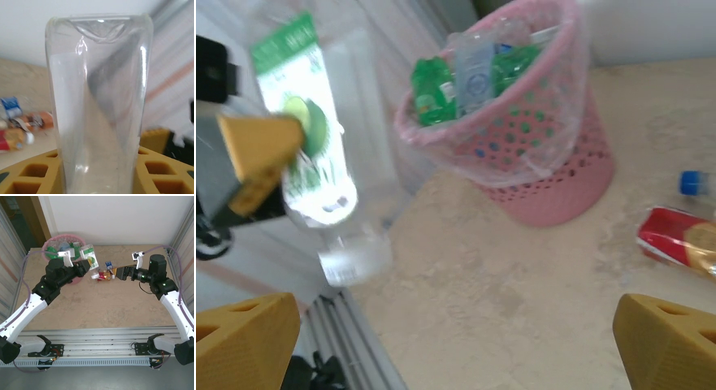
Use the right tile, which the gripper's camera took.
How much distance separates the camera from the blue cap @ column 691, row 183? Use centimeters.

I'd estimate 38.0 centimeters.

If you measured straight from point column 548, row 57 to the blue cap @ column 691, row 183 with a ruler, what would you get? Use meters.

approx 0.238 meters

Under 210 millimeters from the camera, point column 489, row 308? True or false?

false

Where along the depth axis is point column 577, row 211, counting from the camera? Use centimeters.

About 47.3 centimeters from the camera.

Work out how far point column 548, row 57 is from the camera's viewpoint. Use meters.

Point column 548, row 57 sits about 0.307 meters away.

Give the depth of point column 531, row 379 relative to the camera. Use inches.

Roughly 15.4 inches from the viewpoint.

